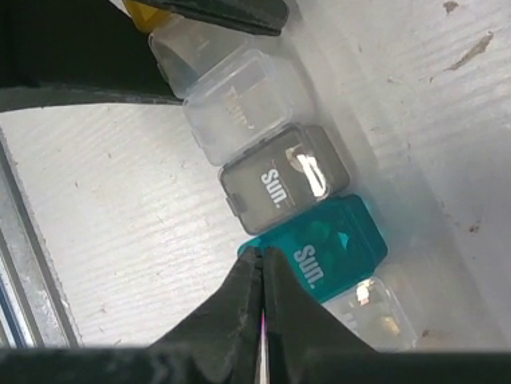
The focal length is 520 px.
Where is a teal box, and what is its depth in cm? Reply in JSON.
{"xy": [334, 245], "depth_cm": 17.4}
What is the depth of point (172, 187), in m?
0.233
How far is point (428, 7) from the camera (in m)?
0.168
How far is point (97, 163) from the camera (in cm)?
25.3
